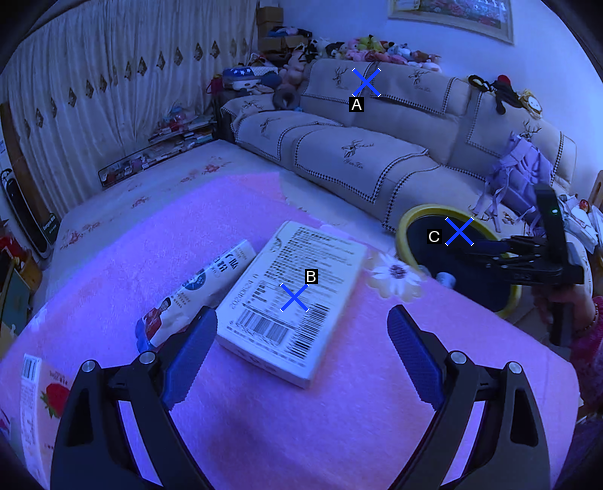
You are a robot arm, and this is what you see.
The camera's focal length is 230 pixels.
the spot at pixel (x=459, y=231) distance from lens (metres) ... 0.36
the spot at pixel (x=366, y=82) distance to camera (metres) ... 1.29
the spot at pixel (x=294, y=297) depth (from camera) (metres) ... 0.14
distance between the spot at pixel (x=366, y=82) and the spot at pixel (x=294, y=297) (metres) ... 1.74
